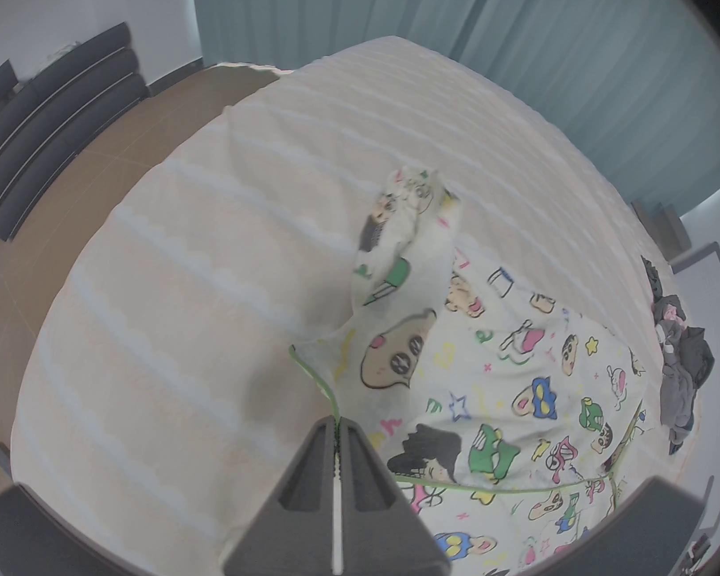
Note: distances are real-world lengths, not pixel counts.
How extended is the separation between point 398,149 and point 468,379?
26.4 cm

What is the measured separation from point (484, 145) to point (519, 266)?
23.8 centimetres

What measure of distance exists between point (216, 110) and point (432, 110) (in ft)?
3.88

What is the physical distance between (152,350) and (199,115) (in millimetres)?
1363

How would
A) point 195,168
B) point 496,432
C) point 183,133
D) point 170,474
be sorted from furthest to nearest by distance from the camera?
point 183,133, point 195,168, point 496,432, point 170,474

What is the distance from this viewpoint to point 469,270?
21.2 centimetres

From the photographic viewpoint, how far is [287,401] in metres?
0.13

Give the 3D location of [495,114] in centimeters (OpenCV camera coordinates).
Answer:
(32.9, -41.1, 43.2)

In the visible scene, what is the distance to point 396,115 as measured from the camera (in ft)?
1.00

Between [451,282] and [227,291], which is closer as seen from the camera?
[227,291]

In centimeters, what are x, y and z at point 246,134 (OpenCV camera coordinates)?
(-12.9, -18.5, 22.3)

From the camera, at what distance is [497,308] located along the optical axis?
0.20 meters

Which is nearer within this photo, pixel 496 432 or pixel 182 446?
pixel 182 446

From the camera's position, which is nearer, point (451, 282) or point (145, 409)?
point (145, 409)

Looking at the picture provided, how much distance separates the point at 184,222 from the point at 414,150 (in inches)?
10.83

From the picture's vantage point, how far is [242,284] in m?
0.16

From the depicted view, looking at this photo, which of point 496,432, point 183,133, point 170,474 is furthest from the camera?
point 183,133

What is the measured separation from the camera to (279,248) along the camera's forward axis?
17.5 centimetres

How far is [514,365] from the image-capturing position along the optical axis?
0.18 meters

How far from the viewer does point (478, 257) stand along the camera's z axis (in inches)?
8.77

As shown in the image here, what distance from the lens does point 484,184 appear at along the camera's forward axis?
0.919 ft

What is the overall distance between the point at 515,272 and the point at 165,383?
33.6 cm

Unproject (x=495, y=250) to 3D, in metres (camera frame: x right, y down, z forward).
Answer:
(0.149, -0.043, 0.234)
